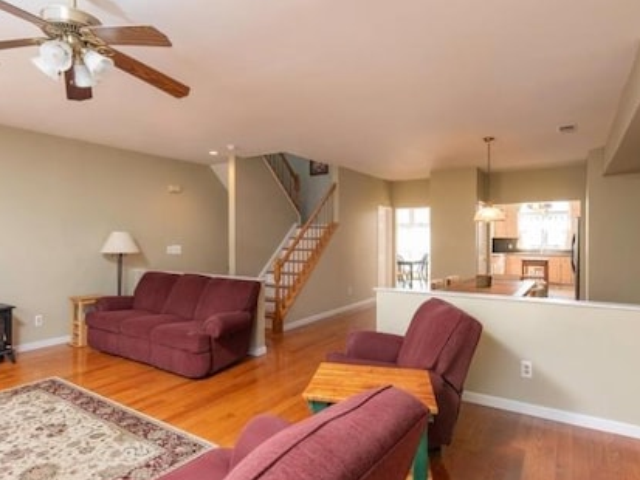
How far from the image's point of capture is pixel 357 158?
20.3 feet

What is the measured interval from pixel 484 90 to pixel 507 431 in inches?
101

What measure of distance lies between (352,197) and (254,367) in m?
3.90

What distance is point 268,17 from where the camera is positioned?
224 cm

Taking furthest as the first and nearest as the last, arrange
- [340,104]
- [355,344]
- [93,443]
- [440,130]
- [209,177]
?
[209,177] > [440,130] > [340,104] > [355,344] > [93,443]

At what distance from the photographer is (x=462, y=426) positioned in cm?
299

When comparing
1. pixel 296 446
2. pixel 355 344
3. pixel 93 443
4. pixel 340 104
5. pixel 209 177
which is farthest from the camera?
pixel 209 177

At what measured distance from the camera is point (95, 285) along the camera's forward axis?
521 cm

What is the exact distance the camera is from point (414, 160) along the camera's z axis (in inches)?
249

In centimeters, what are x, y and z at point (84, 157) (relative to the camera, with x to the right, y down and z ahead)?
(-298, -105, 503)

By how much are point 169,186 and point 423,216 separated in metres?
6.49

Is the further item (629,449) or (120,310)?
(120,310)

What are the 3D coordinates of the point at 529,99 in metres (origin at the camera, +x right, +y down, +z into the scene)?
(1.81, -1.23, 3.69)

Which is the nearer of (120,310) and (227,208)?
(120,310)

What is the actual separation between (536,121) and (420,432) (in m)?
4.11

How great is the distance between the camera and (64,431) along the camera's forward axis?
272 centimetres

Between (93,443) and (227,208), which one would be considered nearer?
(93,443)

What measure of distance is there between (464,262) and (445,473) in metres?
4.89

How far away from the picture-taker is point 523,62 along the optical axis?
2917 millimetres

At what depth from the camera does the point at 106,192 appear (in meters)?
5.28

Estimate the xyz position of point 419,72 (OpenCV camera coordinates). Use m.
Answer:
(0.71, -1.23, 3.03)

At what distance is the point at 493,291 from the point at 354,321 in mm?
2748

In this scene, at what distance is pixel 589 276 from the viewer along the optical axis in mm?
5841
